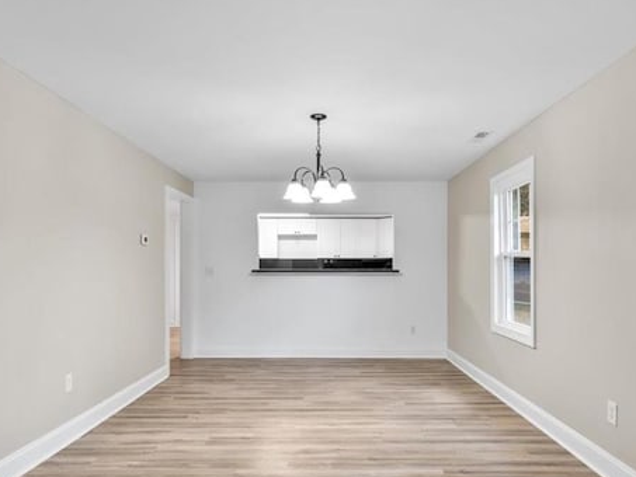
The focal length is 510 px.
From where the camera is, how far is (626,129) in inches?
110

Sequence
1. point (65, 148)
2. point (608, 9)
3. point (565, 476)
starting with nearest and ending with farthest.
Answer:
point (608, 9) → point (565, 476) → point (65, 148)

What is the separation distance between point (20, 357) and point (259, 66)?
2.18 meters

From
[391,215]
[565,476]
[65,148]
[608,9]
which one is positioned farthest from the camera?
[391,215]

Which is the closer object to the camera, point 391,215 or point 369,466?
point 369,466

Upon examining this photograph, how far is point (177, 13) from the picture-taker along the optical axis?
232 cm

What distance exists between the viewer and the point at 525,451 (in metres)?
3.29

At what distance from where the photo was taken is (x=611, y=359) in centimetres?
290

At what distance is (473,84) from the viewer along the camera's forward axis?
3.24 metres

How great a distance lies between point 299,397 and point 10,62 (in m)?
3.44

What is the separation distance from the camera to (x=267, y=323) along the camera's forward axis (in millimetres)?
6742

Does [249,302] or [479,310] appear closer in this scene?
[479,310]

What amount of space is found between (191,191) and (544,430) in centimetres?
489

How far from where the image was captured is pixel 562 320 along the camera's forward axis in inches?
138

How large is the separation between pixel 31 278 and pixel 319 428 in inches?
87.7

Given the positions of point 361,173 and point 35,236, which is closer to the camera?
point 35,236

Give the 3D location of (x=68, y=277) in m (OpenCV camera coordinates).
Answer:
(-1.74, 0.27, 3.51)

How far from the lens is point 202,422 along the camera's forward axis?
3.93m

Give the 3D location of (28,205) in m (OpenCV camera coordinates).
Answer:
(-1.74, -0.20, 3.06)

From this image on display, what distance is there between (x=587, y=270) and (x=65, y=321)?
3462 mm

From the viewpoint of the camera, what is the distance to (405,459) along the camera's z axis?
3151 mm

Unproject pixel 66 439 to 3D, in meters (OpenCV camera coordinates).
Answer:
(-1.72, 1.38, 3.42)

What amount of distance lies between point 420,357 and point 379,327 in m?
0.66
